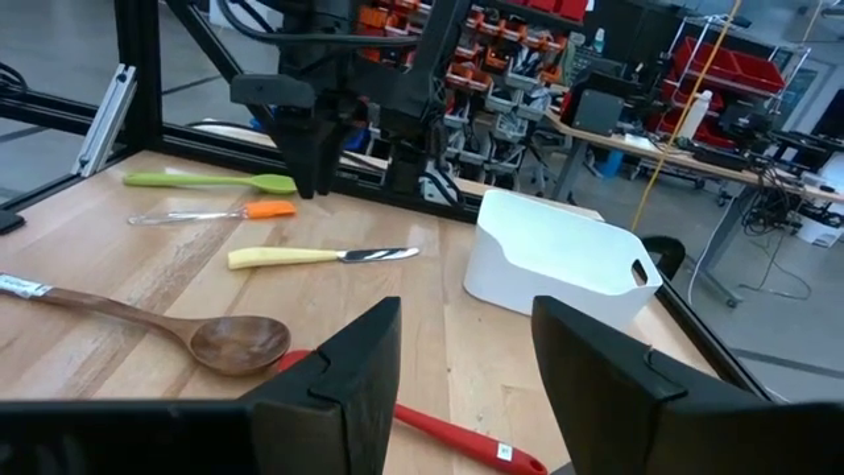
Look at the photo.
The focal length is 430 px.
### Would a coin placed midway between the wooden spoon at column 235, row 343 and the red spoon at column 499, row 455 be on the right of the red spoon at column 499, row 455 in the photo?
no

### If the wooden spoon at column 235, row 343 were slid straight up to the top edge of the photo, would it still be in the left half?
yes

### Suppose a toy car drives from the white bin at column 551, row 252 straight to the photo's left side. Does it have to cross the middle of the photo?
yes

